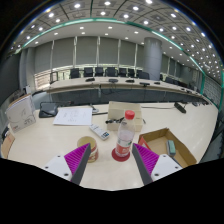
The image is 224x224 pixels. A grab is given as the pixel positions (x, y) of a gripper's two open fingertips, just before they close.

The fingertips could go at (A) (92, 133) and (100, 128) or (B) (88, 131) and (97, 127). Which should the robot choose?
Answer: A

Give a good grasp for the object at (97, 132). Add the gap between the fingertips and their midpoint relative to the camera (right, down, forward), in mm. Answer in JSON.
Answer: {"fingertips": [[90, 133], [102, 127]], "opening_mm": 84, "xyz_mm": [-95, 116, 508]}

